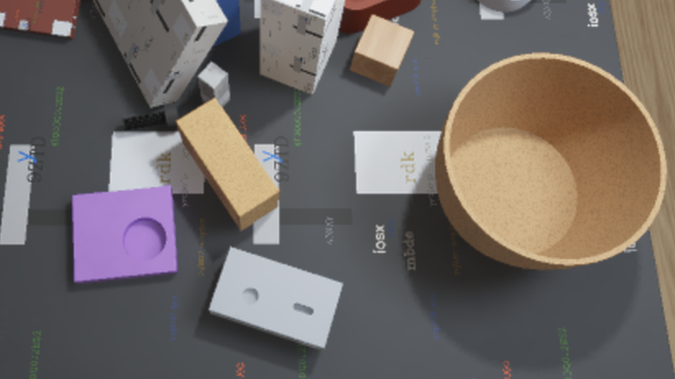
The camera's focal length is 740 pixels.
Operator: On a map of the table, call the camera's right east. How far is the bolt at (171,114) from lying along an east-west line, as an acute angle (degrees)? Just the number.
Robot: 13
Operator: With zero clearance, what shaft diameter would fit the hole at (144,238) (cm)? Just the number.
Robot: 3.6
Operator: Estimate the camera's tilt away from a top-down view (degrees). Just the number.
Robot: 16
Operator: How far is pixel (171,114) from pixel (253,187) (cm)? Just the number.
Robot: 10.7
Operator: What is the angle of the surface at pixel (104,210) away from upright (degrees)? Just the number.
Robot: 90
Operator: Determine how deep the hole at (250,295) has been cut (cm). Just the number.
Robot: 0.5
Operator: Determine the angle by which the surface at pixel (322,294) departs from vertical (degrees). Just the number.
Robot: 90
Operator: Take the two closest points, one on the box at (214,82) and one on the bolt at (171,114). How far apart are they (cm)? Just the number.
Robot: 2.3
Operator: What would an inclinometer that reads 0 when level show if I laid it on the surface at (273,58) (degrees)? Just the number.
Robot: 90
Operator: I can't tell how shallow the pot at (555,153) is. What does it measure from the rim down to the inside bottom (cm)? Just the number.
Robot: 10.1
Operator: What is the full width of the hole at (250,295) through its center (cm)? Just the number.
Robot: 1.3
